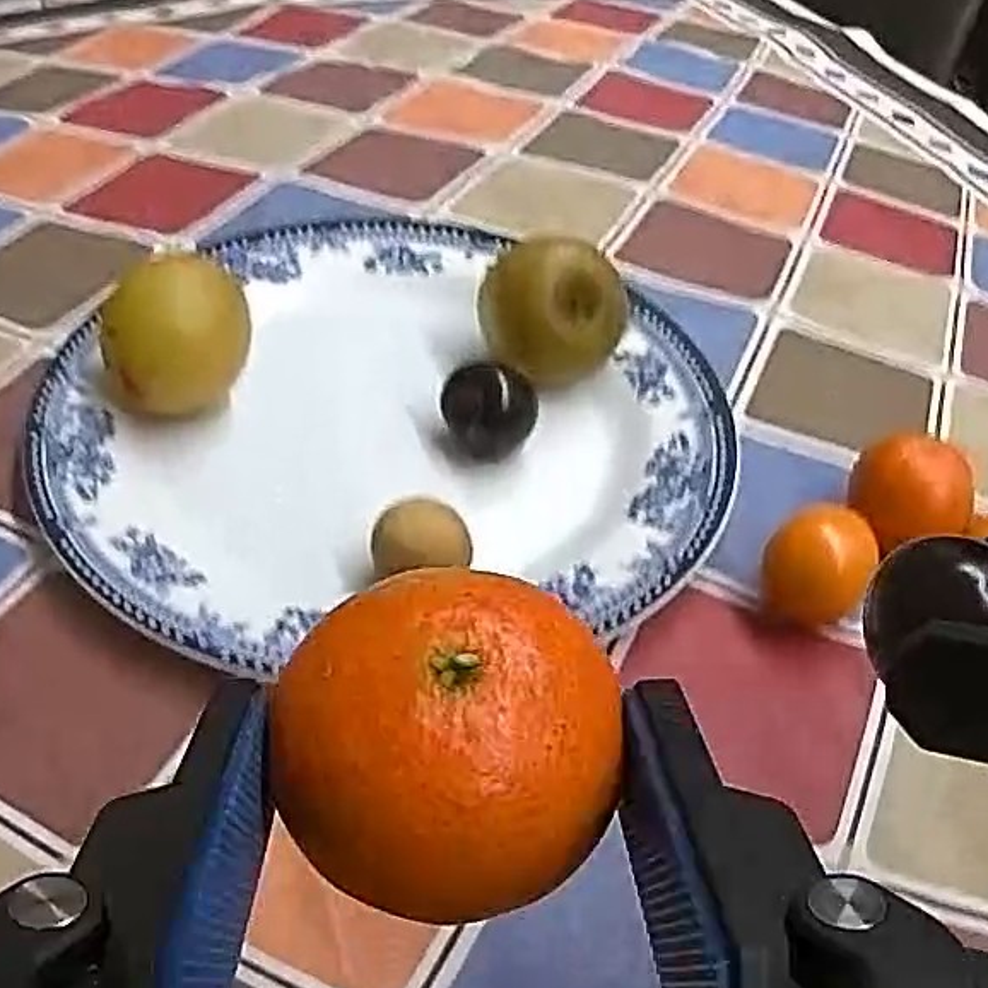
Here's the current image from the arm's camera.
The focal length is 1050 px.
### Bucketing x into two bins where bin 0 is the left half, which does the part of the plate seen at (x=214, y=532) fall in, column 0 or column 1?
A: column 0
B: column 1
A

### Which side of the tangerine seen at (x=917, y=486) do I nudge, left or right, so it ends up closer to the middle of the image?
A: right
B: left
A

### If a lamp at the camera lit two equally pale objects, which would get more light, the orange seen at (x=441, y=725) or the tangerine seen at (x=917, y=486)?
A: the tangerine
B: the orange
B

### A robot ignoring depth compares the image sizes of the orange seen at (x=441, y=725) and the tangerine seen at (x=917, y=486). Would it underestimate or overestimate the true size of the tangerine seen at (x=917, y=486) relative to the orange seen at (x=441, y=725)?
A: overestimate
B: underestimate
B

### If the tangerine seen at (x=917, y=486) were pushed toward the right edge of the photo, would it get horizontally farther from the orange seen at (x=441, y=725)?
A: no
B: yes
B

